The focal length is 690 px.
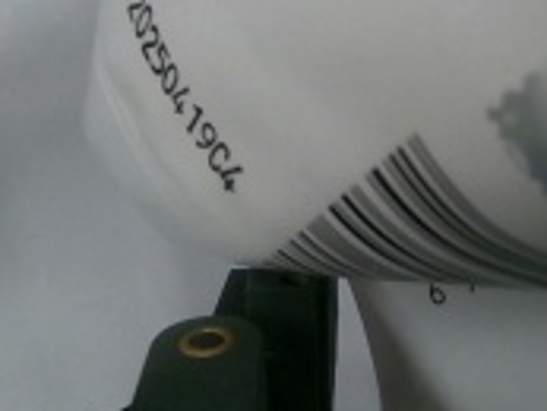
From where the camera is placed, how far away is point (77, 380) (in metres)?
0.147

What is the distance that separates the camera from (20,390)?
0.152 meters

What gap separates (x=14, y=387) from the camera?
0.502ft

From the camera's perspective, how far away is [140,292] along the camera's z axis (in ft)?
0.506

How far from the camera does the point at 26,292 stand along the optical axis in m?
0.170

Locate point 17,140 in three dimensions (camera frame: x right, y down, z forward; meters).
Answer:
(-0.073, -0.019, 0.211)

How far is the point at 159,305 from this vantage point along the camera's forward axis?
15.0 centimetres

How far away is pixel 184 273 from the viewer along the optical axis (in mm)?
152

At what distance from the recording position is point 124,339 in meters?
0.148

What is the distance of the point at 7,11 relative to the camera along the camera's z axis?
26.7cm
